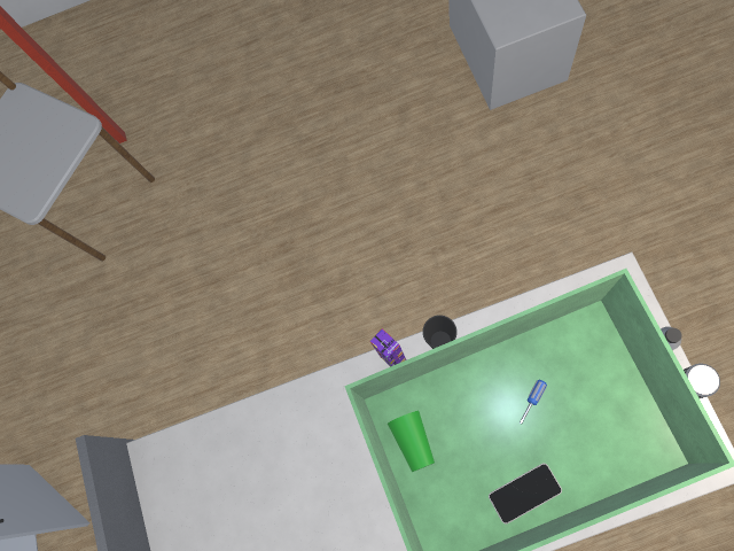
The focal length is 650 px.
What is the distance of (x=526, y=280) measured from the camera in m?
2.404

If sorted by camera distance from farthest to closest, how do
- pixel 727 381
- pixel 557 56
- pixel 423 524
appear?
1. pixel 557 56
2. pixel 727 381
3. pixel 423 524

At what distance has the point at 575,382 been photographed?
4.733 feet

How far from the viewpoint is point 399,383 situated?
1481 millimetres

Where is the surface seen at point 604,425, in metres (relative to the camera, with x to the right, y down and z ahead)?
(0.513, 0.323, 1.410)

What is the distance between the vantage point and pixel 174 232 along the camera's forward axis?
264.6 centimetres

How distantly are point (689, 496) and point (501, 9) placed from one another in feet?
5.483

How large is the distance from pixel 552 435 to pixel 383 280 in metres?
1.157

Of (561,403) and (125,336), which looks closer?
(561,403)

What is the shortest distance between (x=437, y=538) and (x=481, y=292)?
1171 mm

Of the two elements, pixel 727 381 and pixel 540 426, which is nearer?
pixel 540 426

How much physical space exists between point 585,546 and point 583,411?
3.127 feet

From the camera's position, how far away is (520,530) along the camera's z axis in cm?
137.3

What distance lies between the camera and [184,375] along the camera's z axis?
2.471 meters

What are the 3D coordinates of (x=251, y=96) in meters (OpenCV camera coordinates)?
(-0.490, -0.758, 2.778)

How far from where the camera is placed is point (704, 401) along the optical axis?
4.595 feet

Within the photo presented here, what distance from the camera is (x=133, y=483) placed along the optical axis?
59.02 inches

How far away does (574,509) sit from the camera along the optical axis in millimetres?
1372

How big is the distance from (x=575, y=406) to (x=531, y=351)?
0.149m

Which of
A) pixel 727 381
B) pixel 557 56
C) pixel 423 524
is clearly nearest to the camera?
pixel 423 524

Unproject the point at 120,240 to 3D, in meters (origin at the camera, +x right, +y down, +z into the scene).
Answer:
(-1.004, -0.143, 2.667)

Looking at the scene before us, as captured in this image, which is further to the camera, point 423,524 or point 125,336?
point 125,336

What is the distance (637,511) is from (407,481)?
479 millimetres
